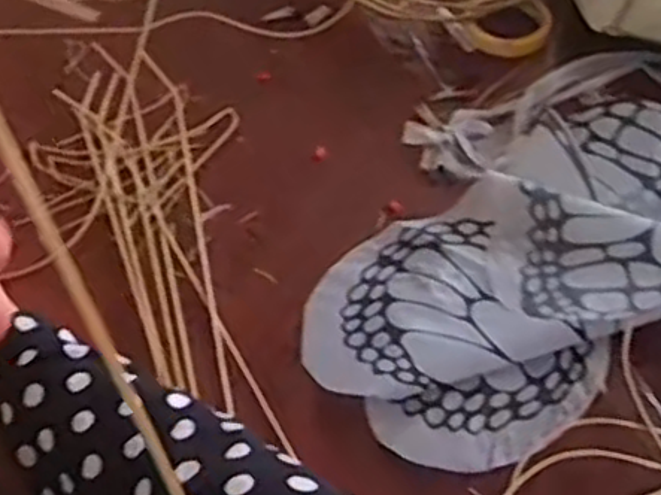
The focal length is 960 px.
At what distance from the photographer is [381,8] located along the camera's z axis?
107.6 centimetres

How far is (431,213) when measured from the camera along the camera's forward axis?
89.9 cm

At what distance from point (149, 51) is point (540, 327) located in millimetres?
505

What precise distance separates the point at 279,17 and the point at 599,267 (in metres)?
0.462

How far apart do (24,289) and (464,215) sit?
41.4 cm

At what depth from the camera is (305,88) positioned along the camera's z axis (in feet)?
3.294

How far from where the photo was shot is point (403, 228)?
0.888 m

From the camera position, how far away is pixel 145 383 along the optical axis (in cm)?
71.8

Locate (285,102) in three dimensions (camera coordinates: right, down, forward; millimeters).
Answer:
(-46, -151, 992)

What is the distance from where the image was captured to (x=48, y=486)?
710mm

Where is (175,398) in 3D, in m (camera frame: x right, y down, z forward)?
(-0.113, 0.110, 0.693)

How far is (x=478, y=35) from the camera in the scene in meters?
1.052

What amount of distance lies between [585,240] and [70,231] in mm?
467

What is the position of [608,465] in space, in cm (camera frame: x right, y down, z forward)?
(21.0, 16.5, 72.8)

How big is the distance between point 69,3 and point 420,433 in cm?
63.3

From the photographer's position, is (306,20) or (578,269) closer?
(578,269)

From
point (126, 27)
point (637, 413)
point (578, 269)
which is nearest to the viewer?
point (637, 413)

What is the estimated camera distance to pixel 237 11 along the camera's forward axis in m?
1.051

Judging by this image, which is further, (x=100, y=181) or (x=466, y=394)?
(x=100, y=181)

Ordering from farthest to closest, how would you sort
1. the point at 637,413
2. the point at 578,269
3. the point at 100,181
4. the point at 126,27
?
the point at 126,27 → the point at 100,181 → the point at 578,269 → the point at 637,413

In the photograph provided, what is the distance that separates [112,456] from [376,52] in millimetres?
562

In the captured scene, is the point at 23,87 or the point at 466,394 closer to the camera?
the point at 466,394

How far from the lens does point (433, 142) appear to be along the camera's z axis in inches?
37.63
